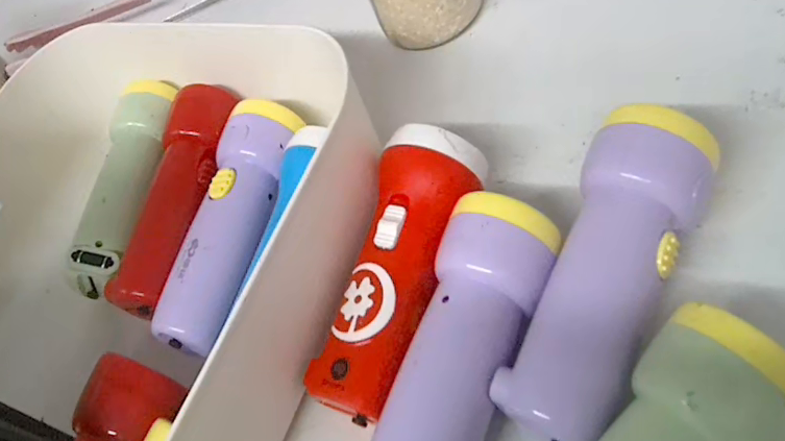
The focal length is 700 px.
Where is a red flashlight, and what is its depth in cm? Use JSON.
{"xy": [431, 166], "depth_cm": 29.9}
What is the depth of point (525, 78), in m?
0.363
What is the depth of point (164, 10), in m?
0.559
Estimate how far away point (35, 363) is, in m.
0.389
